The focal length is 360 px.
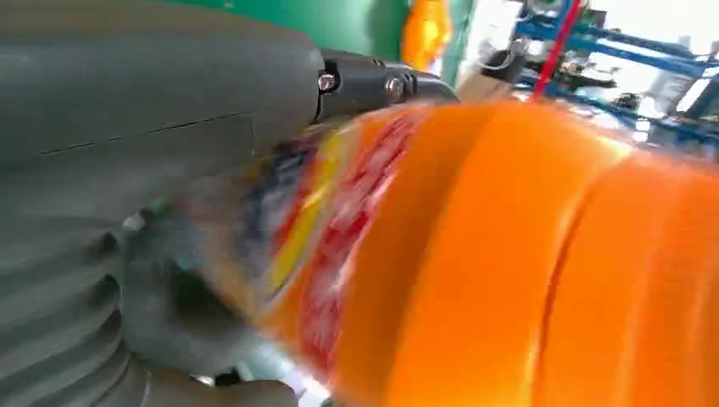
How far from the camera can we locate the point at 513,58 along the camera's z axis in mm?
1080
